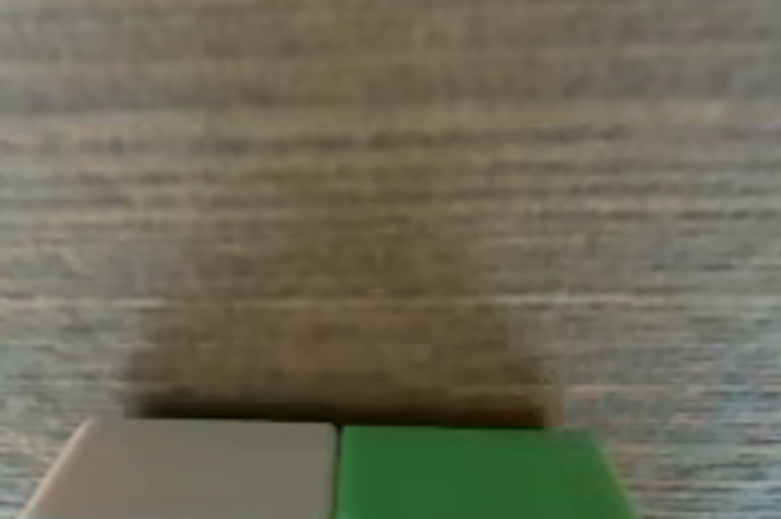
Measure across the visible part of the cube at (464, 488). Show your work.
Real size: about 2.3 cm
Edge pixels: (337, 491), (616, 485)
Size in the image = sqrt((616 - 337)^2 + (491 - 485)^2) = 279 px
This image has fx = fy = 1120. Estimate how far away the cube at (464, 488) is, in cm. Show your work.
Distance = focal length * real size / size in the image = 1120 * 2.3 / 279 = 9.2 cm
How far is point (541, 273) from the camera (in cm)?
10.6
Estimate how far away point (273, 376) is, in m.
0.11
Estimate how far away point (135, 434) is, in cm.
10.3
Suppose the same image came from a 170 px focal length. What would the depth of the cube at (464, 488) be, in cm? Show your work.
Distance = focal length * real size / size in the image = 170 * 2.3 / 279 = 1.4 cm
